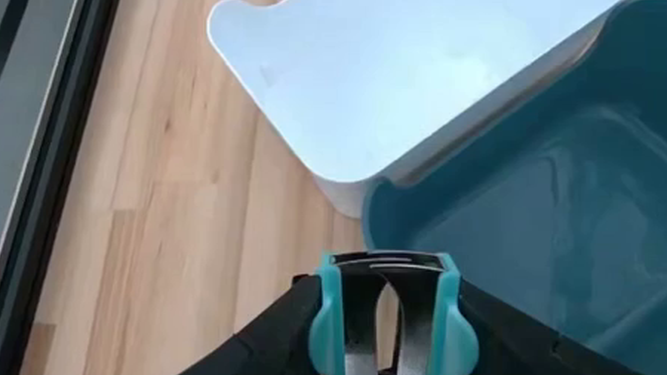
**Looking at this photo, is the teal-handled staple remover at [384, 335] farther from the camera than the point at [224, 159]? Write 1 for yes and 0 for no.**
0

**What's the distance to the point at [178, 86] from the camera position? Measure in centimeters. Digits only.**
35.9

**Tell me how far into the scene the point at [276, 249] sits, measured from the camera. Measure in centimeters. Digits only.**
30.1

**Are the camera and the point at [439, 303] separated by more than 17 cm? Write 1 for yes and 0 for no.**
0

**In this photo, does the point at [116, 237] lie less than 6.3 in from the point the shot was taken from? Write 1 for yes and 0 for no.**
0

